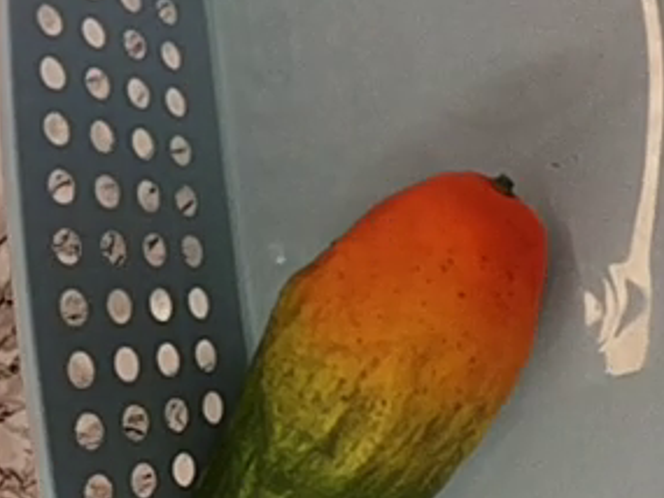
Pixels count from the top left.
### Which is closer to where the photo was taken from, point (434, 268) or point (99, 373)? Reply in plain English.
Of point (434, 268) and point (99, 373), the lower depth value goes to point (434, 268).

### Work out how far point (99, 373) is from point (434, 268). Reply in plain English.
From point (99, 373) to point (434, 268) it is 8.4 centimeters.

### Point (78, 82) — depth? Reply in plain English.
The camera sees point (78, 82) at a depth of 19.7 centimeters.

### Given point (427, 447) and point (115, 145), return the one farther from the camera. Reply in plain English.
Given point (427, 447) and point (115, 145), the farther one from the lens is point (115, 145).

### Find the distance between point (637, 361) and the camera. Reply in plain English.
The camera sees point (637, 361) at a depth of 19.0 centimeters.

### Compute the norm of the vector from point (78, 82) to point (637, 361). Reply in plain English.
A string stretched from point (78, 82) to point (637, 361) would measure 15.7 centimeters.

